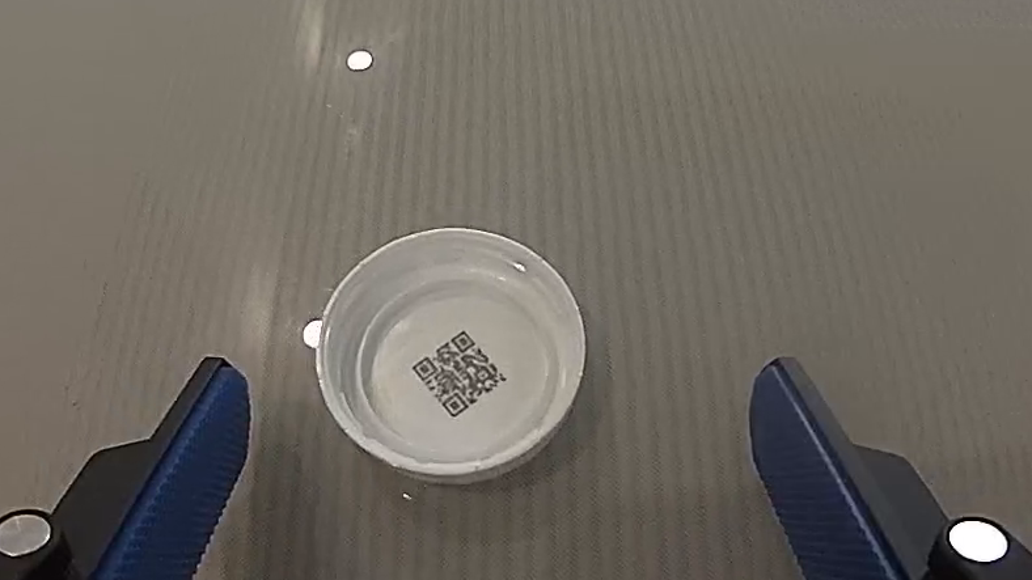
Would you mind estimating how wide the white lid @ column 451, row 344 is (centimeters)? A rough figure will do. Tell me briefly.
The breadth of the white lid @ column 451, row 344 is about 4 cm.
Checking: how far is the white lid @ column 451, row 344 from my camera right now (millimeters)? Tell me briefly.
The estimated depth of the white lid @ column 451, row 344 from the camera is 126 mm.
